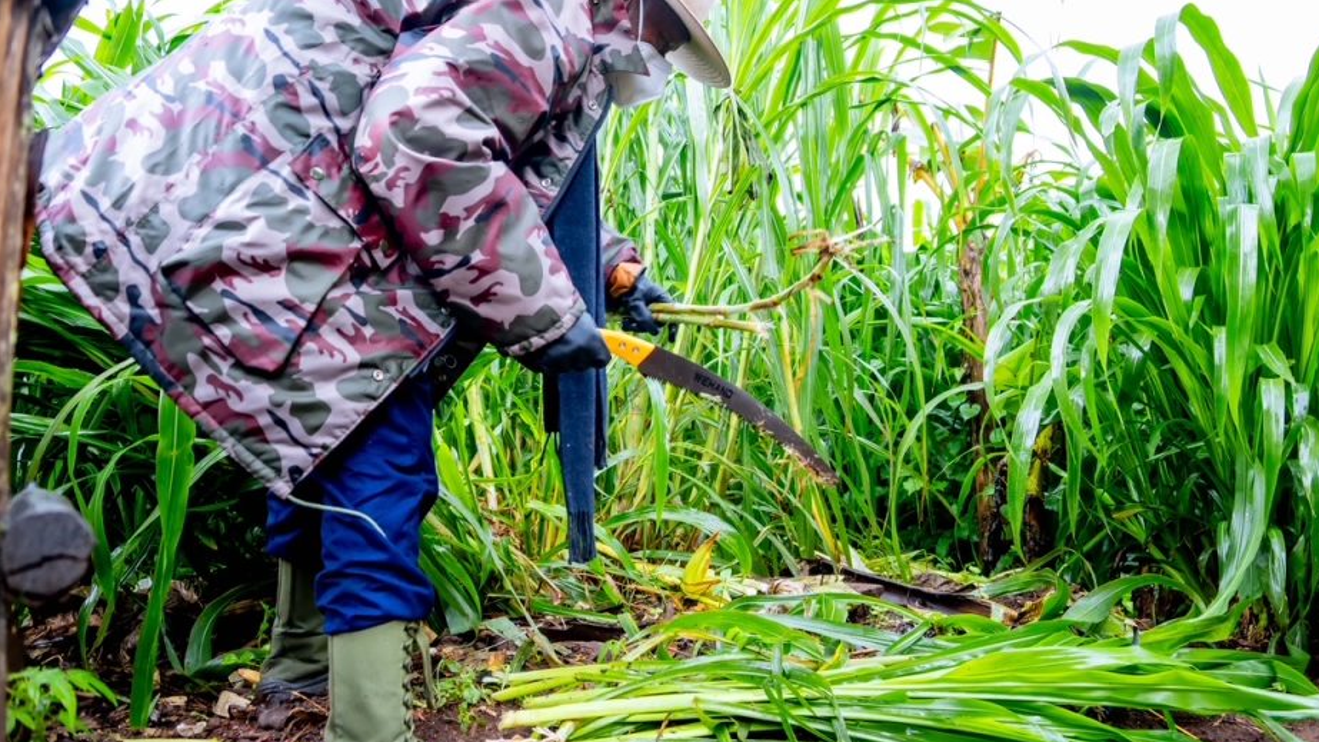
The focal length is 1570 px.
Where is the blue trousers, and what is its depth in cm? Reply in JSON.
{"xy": [367, 516], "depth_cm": 220.1}
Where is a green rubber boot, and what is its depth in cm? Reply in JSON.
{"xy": [295, 641], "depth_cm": 260.0}
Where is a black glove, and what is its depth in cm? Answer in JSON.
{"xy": [572, 350], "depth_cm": 230.7}
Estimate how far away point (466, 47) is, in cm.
222.2
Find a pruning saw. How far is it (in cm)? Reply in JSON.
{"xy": [715, 393], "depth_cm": 268.4}
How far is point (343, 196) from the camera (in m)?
2.207
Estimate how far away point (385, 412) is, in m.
2.254
